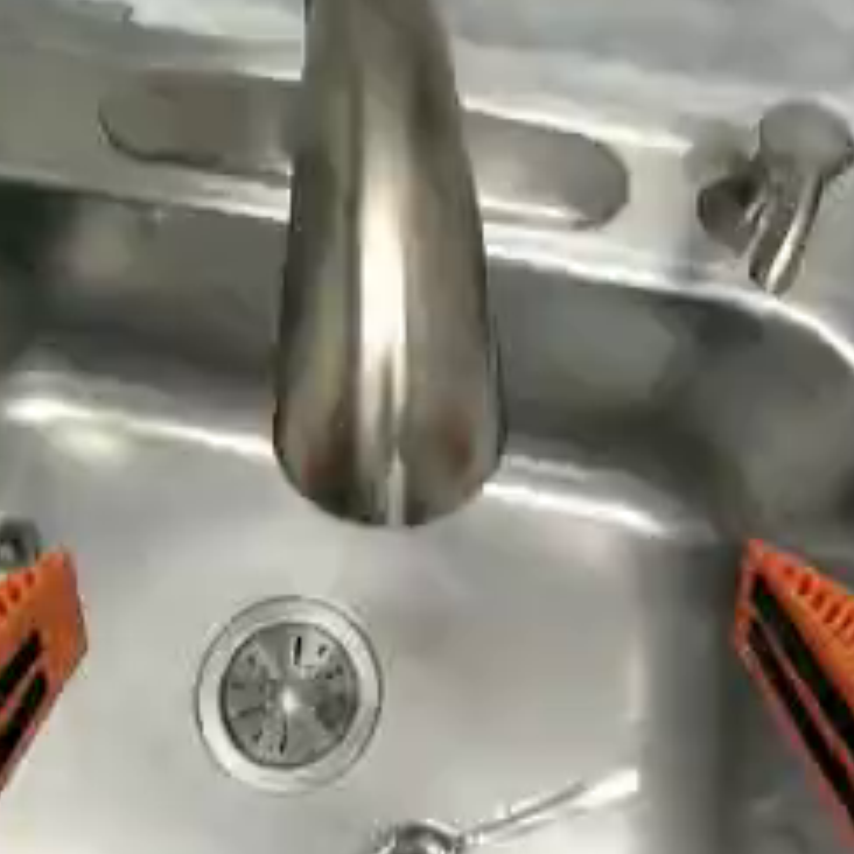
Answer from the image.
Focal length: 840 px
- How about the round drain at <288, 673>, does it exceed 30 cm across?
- no
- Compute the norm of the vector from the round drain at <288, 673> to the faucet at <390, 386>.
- roughly 40.8 cm
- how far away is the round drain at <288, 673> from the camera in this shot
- roughly 52.2 cm
